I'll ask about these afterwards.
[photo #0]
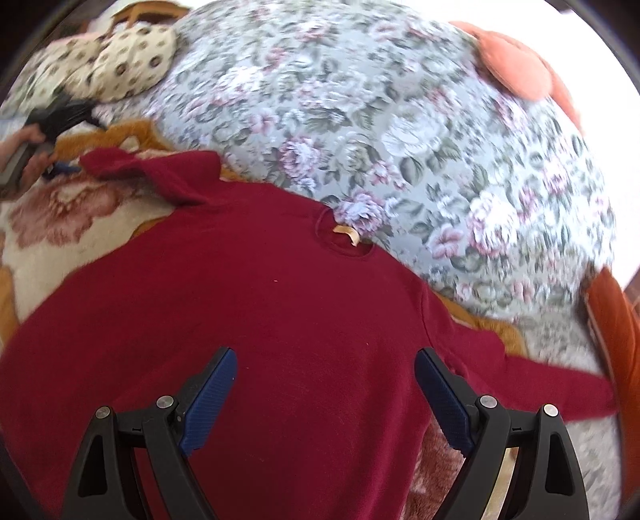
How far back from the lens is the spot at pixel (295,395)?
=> 7 in.
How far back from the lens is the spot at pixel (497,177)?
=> The spot at pixel (497,177) sits about 14 in away.
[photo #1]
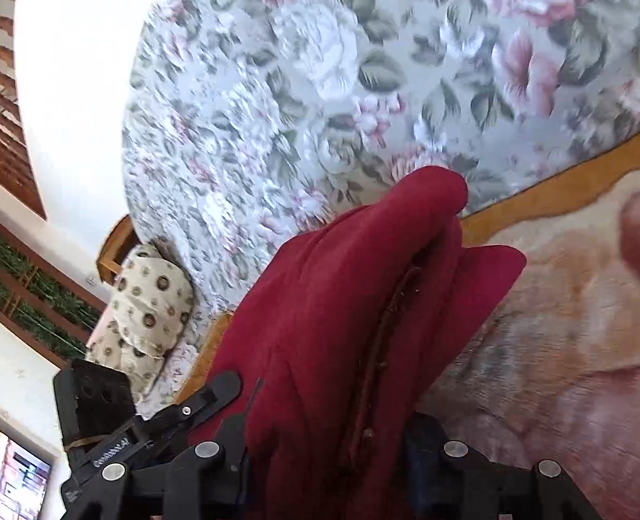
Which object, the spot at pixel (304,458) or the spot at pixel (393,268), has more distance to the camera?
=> The spot at pixel (393,268) sits farther back.
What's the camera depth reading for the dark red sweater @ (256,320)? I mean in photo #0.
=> 8 in from the camera.
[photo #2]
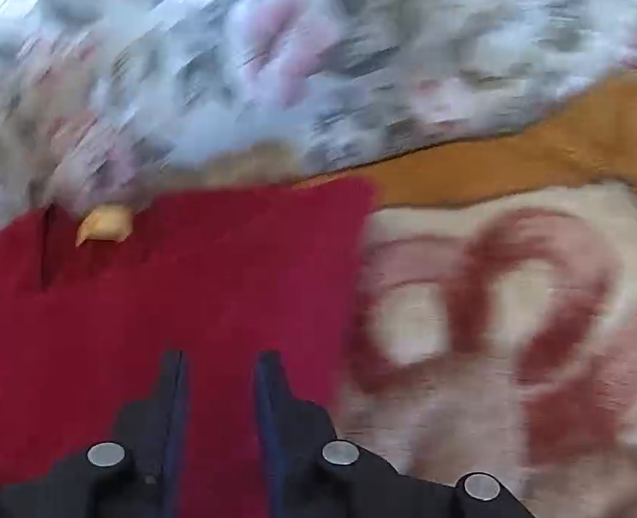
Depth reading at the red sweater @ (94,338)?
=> I'd say 8 in.
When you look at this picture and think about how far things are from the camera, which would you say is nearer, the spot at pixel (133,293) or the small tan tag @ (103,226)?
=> Should be the spot at pixel (133,293).
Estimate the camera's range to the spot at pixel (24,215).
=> Maybe 12 in.
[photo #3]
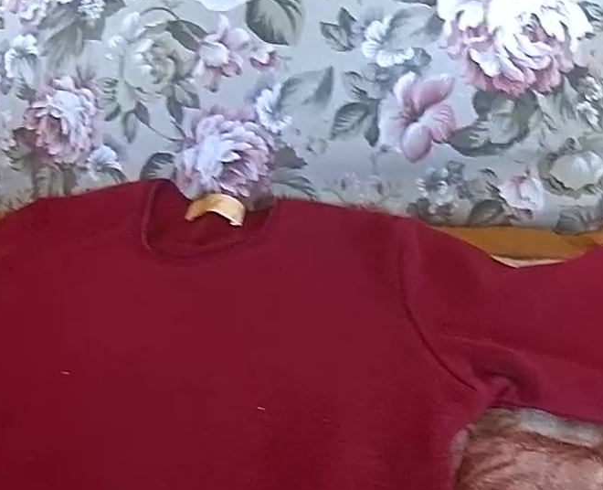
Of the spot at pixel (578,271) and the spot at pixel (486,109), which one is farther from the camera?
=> The spot at pixel (486,109) is further.
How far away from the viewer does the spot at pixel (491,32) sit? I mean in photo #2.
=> Approximately 9 in.
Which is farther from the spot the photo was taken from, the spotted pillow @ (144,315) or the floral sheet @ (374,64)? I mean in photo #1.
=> It would be the spotted pillow.
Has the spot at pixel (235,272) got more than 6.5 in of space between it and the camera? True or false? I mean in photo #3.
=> True.
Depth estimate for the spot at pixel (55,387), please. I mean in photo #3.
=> Maybe 11 in.
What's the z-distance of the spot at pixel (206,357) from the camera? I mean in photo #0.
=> About 6 in.
